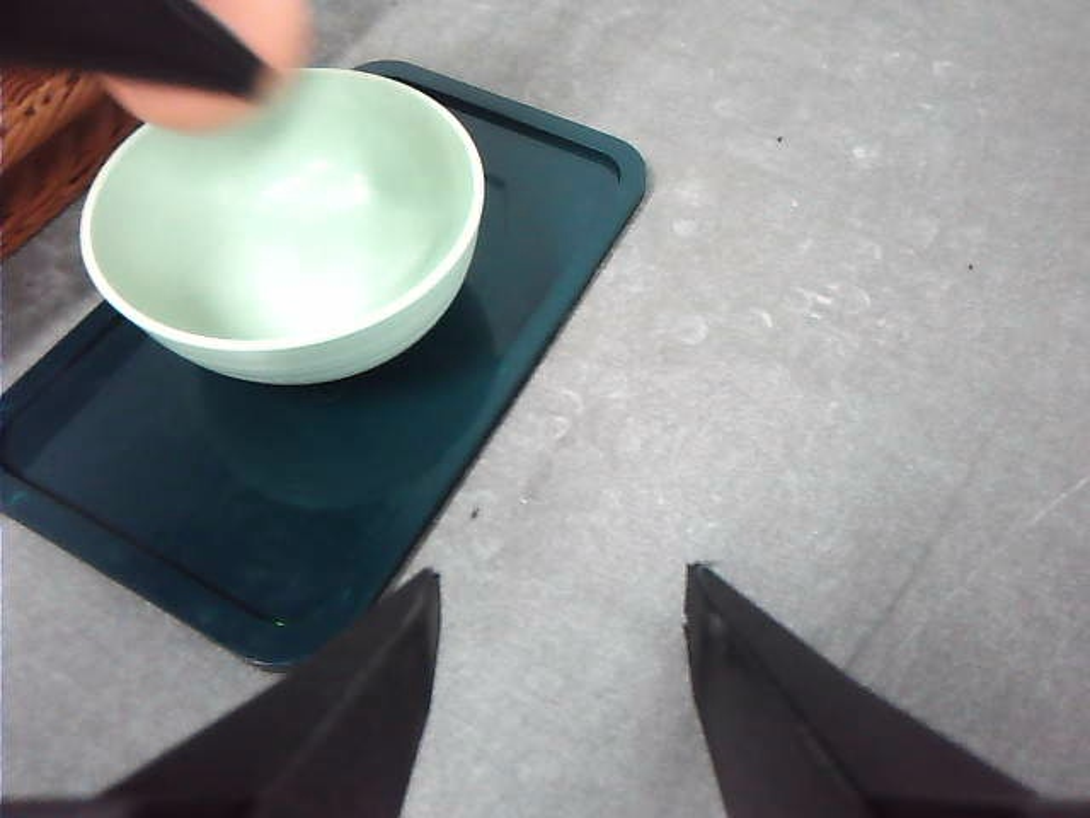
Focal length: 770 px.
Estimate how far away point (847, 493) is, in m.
0.278
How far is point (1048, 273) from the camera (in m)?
0.334
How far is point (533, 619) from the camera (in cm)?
25.3
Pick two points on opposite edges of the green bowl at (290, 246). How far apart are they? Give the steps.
Physical size: about 12.3 cm
Opposite edges: (107, 300), (481, 168)
Size in pixels = sqrt((481 - 107)^2 + (300 - 168)^2) = 397 px
